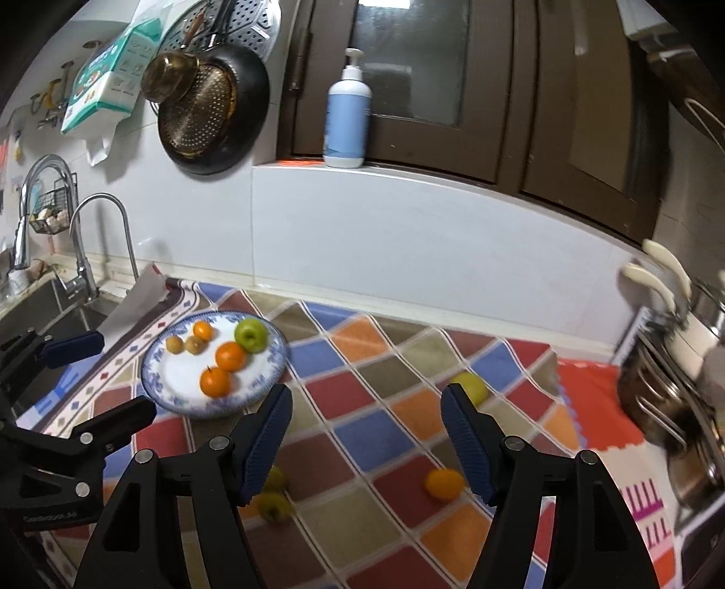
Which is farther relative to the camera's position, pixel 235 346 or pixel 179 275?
pixel 179 275

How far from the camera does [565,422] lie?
0.306 meters

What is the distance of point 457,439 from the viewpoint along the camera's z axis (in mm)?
91

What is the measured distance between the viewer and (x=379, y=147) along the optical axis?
1.253 ft

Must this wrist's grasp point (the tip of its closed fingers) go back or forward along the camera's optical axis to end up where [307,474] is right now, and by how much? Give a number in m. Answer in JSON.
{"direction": "forward", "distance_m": 0.109}

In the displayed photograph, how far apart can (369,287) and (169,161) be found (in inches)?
17.24

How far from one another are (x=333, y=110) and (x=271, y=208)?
0.173m

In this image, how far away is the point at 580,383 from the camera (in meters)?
0.374

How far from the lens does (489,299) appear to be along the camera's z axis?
409mm

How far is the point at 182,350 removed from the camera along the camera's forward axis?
0.348m

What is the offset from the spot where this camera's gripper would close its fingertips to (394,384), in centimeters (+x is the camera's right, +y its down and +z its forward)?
(3.6, 6.1, 23.4)

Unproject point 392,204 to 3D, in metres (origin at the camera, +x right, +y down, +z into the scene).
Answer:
(0.035, -0.147, 0.362)

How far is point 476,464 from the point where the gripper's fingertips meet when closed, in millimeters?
66

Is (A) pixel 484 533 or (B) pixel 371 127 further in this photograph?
(B) pixel 371 127

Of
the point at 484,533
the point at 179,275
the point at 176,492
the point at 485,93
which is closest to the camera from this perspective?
the point at 176,492

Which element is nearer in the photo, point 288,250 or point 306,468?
point 306,468

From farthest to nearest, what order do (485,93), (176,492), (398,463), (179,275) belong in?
(179,275), (485,93), (398,463), (176,492)

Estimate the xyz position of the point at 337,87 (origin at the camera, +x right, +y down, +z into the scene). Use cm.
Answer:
(-4.0, -30.9, 29.1)

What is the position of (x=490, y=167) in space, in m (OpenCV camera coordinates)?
(0.195, -0.227, 0.367)

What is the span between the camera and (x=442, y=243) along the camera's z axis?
1.243ft

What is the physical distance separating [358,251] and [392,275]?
0.063 meters

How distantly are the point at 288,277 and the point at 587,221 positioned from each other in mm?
541

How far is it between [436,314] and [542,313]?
0.188 metres

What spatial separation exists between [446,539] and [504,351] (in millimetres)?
296

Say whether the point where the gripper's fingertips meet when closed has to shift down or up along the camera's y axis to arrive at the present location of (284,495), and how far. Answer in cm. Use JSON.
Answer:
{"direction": "down", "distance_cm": 13.7}

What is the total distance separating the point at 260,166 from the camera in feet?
1.172

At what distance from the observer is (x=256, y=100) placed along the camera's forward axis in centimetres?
28.3
